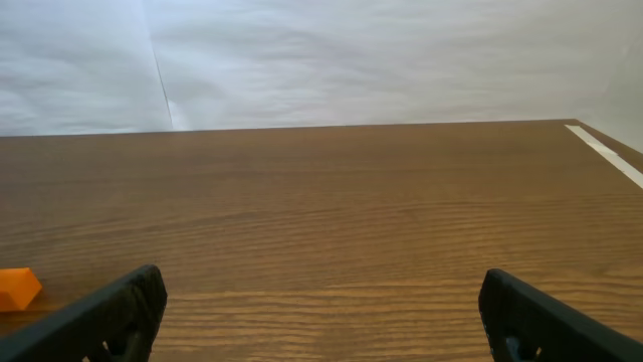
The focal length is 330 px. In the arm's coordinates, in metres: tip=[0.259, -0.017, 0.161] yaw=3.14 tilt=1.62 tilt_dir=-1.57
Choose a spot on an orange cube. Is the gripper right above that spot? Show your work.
Orange cube: at (18, 287)
Going straight down, the gripper lands: below the image
Gap right in the image ≈ -0.276 m
Gap up in the image ≈ 0.110 m
Image right, in the arm's axes = (cos(yaw), sin(yaw)) = (cos(3.14), sin(3.14)) = (-1.000, 0.002)
Image up, in the arm's axes = (-sin(yaw), cos(yaw)) = (-0.002, -1.000)
Move = gap right × image right + gap up × image up = -0.276 × (-1.000, 0.002) + 0.110 × (-0.002, -1.000) = (0.276, -0.111) m
New position = tip + move = (0.259, -0.017) + (0.276, -0.111) = (0.535, -0.128) m
Distance to move = √(0.276² + (-0.111)²) = 0.297 m
Lined up (within 0.02 m)? 0.297 ≥ 0.02, so no
